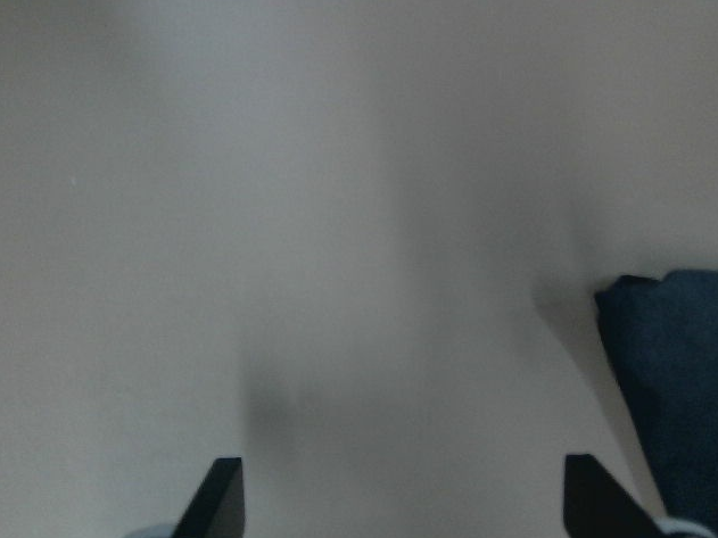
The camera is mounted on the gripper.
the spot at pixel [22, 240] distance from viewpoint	26 centimeters
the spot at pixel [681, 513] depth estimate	21 centimeters
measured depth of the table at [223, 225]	27 centimeters
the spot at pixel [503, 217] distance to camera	26 centimeters
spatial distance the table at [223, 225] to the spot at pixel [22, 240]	10 centimeters
